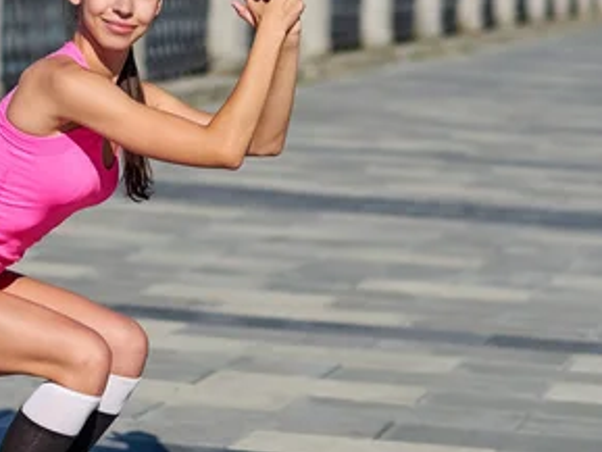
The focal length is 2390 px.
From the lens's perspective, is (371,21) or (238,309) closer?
(238,309)

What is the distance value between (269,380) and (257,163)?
722 cm

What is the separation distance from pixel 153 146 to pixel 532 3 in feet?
124

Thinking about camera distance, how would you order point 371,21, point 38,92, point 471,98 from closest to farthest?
point 38,92
point 471,98
point 371,21

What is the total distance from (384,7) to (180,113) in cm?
2352

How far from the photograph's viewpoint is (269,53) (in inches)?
183

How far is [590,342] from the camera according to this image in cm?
884

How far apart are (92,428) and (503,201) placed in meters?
8.45

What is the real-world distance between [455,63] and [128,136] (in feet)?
77.6

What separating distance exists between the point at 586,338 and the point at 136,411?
2.34m

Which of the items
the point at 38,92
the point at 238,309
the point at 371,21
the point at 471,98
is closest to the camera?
the point at 38,92

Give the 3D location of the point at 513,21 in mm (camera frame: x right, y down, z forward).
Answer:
(3535, -3396, 39797)

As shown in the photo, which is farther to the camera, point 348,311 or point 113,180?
point 348,311

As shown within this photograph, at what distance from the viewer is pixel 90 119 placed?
4728 mm

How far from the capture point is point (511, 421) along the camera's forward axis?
7264 mm

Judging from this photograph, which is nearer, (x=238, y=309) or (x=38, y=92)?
(x=38, y=92)

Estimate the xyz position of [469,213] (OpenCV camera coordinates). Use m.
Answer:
(0.90, -0.07, 12.74)

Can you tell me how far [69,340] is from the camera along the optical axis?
4.89 m

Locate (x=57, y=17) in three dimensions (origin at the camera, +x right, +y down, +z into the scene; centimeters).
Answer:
(-182, -155, 1779)

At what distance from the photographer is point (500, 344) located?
28.6 ft

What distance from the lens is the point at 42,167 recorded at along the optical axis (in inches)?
189

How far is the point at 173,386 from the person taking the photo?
7.59 meters

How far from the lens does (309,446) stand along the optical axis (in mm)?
6779
